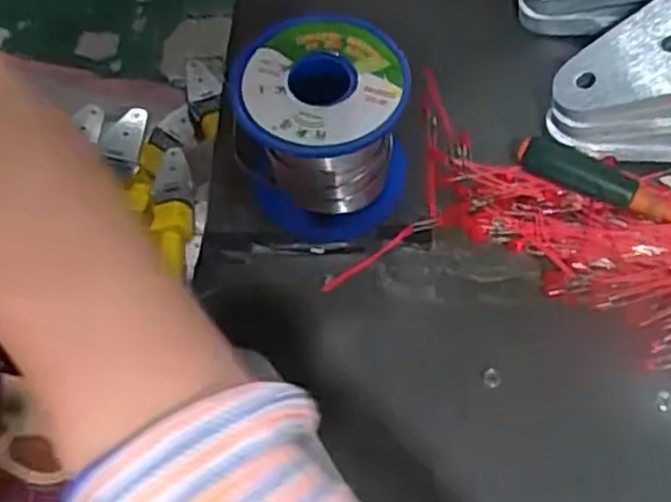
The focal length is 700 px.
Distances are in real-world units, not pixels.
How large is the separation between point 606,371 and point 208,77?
1240 millimetres

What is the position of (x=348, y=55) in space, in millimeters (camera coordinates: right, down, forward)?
(5, -76, 269)

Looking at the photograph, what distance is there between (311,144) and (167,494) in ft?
0.436

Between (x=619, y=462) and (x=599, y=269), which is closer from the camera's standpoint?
(x=619, y=462)

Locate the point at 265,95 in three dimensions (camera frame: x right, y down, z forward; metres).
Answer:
(-0.026, -0.058, 0.260)

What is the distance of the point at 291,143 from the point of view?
248 mm

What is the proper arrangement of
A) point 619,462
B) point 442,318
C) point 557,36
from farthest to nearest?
point 557,36
point 442,318
point 619,462

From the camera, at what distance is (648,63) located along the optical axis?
270mm

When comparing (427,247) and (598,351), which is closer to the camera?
(598,351)

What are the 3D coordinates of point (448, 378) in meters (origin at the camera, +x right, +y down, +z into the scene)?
(0.042, 0.047, 0.262)

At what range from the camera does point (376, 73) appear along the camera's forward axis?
0.261 m

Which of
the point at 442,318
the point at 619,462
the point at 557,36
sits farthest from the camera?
the point at 557,36

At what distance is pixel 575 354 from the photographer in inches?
10.33

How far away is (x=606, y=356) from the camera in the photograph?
0.260 metres

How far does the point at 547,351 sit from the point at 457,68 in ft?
0.498

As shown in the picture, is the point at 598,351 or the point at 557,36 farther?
the point at 557,36

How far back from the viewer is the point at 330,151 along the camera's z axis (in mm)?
245

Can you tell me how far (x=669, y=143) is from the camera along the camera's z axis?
28.5 centimetres

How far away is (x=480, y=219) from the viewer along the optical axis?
291 mm

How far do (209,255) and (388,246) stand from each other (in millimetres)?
75

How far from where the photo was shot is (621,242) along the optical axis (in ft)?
0.904

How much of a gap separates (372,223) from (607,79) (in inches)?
4.52

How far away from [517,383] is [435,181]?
92 millimetres
